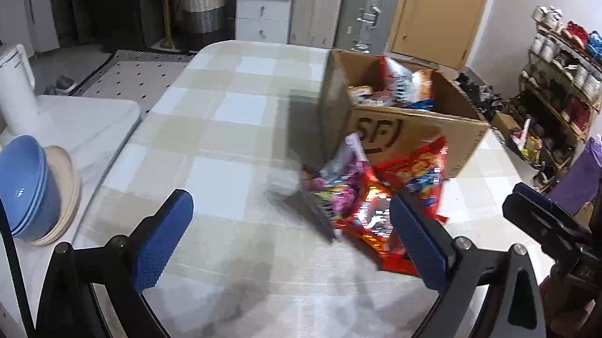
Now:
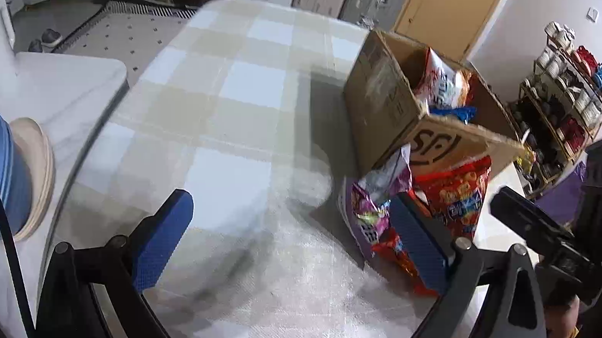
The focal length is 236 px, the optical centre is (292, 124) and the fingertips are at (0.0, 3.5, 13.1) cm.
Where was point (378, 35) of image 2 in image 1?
[332, 53]
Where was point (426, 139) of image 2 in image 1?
[368, 126]
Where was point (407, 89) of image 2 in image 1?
[345, 88]
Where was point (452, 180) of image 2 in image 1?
[408, 162]
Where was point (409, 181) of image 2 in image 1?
[358, 164]
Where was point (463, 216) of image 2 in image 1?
[420, 191]
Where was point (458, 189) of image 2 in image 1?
[412, 168]
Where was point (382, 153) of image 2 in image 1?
[335, 145]
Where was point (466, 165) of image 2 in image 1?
[422, 147]
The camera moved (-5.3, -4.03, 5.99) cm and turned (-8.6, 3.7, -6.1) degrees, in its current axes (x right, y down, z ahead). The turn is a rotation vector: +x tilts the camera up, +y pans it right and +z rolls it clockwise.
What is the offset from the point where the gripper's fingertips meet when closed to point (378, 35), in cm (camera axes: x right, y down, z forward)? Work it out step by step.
In image 1: (332, 53)
Lens distortion: too large to triangulate
Depth ≈ 26.2 cm
Right of the camera ≈ 10.5 cm
Down from the camera ≈ -11.0 cm
From the fingertips = (right, down, depth) - fingertips = (10.5, -11.0, 26.2) - (0.0, 3.5, 13.1) = (10.5, -14.5, 13.1) cm
Between the fingers? no
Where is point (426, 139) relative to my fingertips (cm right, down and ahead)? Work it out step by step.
In image 1: (368, 126)
Lens distortion: too large to triangulate
Depth ≈ 18.3 cm
Right of the camera ≈ 11.8 cm
Down from the camera ≈ 1.3 cm
From the fingertips = (right, down, depth) - fingertips = (11.8, 1.3, 18.3) - (0.0, 3.5, 13.1) = (11.8, -2.2, 5.2) cm
Between the fingers? no
